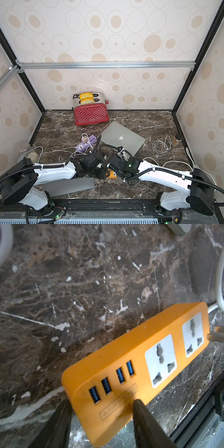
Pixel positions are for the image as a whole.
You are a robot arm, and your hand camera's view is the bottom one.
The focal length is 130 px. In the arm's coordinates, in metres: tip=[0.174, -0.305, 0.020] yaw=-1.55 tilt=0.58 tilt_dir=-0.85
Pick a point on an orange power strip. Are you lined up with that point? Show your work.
Orange power strip: pixel (136, 360)
Where the gripper would land: (100, 407)
Offset right in the picture ≈ 0.025 m
Offset up in the picture ≈ 0.033 m
Picture right, in the arm's axes = (cos(yaw), sin(yaw)) = (cos(-1.55), sin(-1.55)) = (0.021, -1.000)
Picture up, in the arm's axes = (-sin(yaw), cos(yaw)) = (1.000, 0.021)
Move = offset right × picture right + offset up × picture up = 0.025 × (0.021, -1.000) + 0.033 × (1.000, 0.021) = (0.034, -0.024) m
New position = tip + move = (0.174, -0.305) + (0.034, -0.024) = (0.208, -0.329) m
Distance to move = √(0.034² + (-0.024)²) = 0.042 m
Lined up (within 0.02 m)? 0.042 ≥ 0.02, so no
